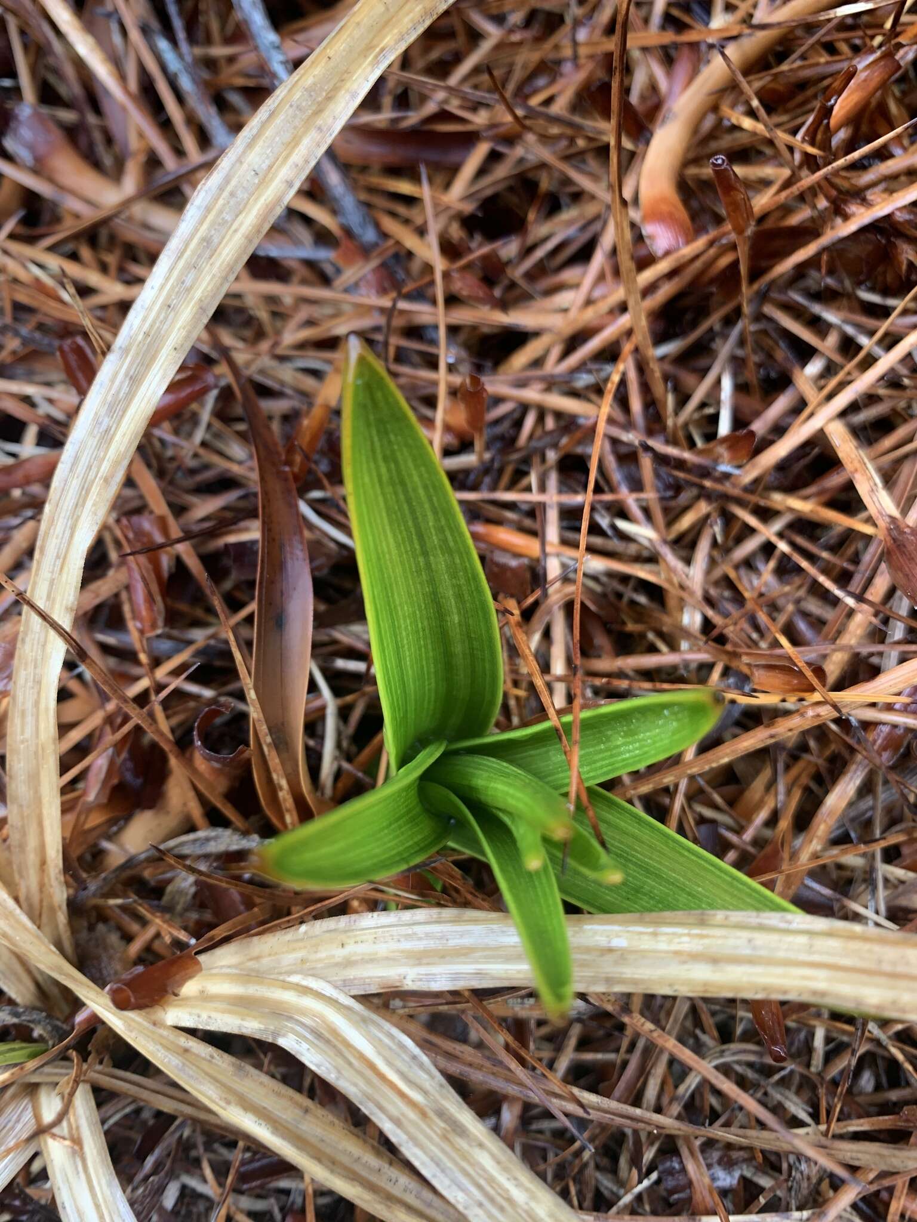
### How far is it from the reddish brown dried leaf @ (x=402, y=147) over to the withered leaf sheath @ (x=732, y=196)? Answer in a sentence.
The reddish brown dried leaf @ (x=402, y=147) and the withered leaf sheath @ (x=732, y=196) sit about 0.044 m from each other.

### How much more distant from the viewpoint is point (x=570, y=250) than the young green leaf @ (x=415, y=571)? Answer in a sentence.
Relative to the young green leaf @ (x=415, y=571), point (x=570, y=250) is further back by 0.028 m.

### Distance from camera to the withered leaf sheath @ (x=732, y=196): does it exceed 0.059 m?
Yes.

